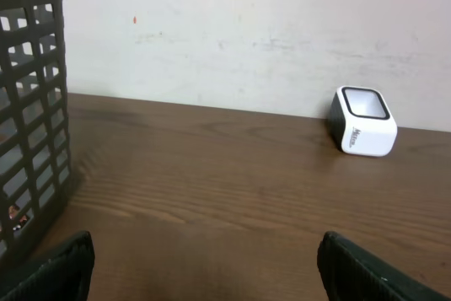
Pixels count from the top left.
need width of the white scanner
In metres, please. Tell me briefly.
For the white scanner, the width is 0.131 meters.

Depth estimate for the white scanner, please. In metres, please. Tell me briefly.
The white scanner has a depth from the camera of 0.457 meters.

